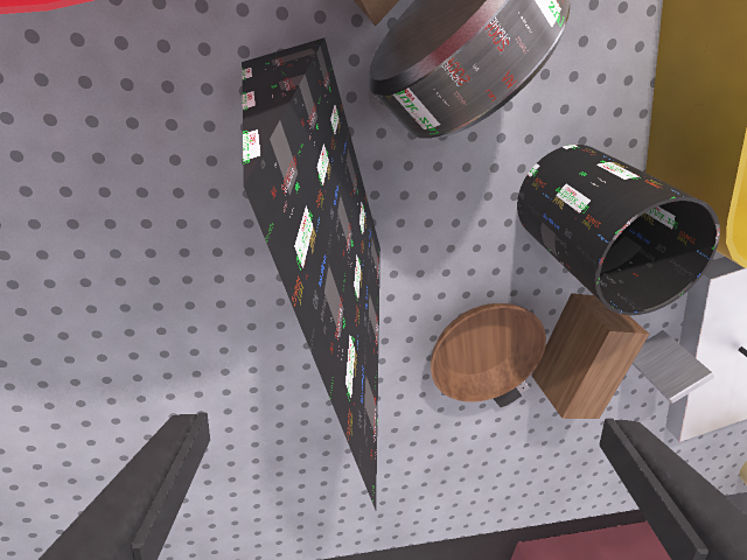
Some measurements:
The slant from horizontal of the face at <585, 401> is 0°.
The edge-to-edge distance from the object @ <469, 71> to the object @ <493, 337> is 13.5 cm.
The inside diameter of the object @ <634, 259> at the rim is 6.3 cm.
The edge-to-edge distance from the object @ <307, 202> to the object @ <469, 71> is 1.8 cm.
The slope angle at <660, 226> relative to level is 89°.
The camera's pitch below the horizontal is 56°.
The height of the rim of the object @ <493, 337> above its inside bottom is 1.6 cm.
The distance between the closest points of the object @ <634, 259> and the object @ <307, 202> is 9.1 cm.
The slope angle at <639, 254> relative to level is 89°.
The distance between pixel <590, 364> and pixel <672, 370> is 9.0 cm.
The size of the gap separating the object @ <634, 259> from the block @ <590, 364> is 4.9 cm.
